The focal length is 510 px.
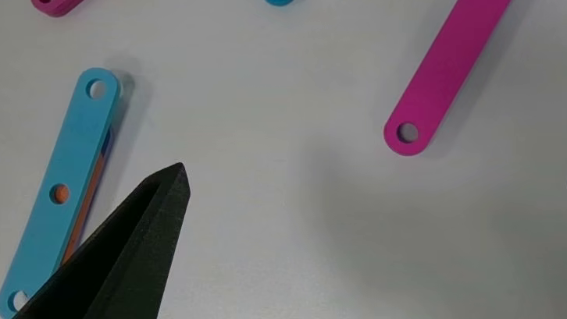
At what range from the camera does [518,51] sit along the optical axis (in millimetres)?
217

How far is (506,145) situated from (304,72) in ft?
0.31

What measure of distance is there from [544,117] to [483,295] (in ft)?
0.27

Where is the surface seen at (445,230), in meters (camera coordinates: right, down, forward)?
(0.069, 0.030, 0.210)

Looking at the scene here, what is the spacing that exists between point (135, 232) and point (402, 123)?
0.453 ft

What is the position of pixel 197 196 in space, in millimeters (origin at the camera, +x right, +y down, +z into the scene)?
(-38, 17, 236)

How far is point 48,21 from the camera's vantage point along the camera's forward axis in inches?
10.55

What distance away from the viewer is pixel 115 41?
0.26 metres

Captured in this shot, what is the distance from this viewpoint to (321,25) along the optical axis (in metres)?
0.24

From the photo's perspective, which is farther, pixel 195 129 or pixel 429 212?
pixel 195 129

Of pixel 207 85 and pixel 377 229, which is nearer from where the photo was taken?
pixel 377 229

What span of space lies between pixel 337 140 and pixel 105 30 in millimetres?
126

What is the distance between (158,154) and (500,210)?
0.509 ft

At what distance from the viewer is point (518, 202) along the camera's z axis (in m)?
0.20

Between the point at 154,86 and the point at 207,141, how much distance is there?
0.125 ft

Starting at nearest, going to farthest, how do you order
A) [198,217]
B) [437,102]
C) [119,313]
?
[119,313]
[437,102]
[198,217]

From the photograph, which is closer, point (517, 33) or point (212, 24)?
point (517, 33)

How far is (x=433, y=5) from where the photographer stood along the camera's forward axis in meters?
0.23

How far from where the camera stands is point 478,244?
8.10 inches

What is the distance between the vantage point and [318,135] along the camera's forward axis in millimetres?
229

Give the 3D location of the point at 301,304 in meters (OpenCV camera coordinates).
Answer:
(0.008, 0.063, 0.217)

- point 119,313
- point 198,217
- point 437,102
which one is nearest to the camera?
point 119,313

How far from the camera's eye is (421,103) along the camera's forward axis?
0.687 feet
